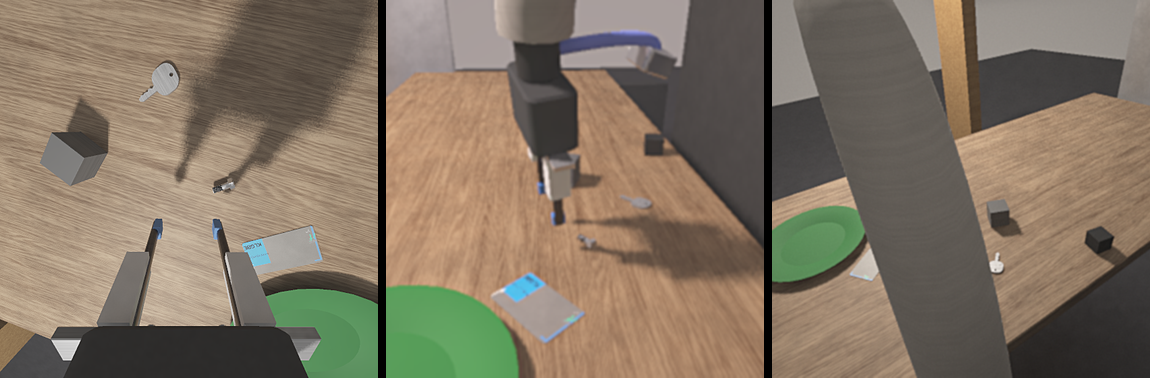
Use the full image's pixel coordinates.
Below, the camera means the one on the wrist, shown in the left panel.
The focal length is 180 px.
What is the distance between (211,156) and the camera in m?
0.204

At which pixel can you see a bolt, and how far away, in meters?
(225, 186), 0.202 meters

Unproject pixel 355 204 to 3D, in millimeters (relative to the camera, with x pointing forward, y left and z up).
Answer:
(193, -184, -17)

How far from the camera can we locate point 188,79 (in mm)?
183

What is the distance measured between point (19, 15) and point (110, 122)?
0.469 ft

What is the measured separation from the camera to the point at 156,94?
0.193 m

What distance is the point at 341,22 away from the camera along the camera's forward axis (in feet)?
0.490

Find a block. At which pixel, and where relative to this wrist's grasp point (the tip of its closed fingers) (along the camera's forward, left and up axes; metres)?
[72,156], offset (-0.002, 0.123, 0.073)

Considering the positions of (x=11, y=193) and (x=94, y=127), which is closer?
(x=94, y=127)

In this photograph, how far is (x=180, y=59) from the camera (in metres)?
0.179

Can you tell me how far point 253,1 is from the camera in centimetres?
15.5

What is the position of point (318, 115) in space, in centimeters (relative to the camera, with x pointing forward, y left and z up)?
(17.3, -12.8, 7.2)

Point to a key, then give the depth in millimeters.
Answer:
(163,82), 185 millimeters

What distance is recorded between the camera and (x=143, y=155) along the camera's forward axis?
218 millimetres

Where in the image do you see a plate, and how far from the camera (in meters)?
(336, 329), 0.246 meters

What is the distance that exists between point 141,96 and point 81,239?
0.236 metres

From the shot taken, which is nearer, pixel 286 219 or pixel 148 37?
pixel 148 37

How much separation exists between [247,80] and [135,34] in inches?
4.83

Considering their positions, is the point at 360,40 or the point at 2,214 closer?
the point at 360,40

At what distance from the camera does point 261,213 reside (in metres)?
0.215

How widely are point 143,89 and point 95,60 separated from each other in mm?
61

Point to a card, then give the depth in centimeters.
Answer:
(284,250), 22.5 centimeters
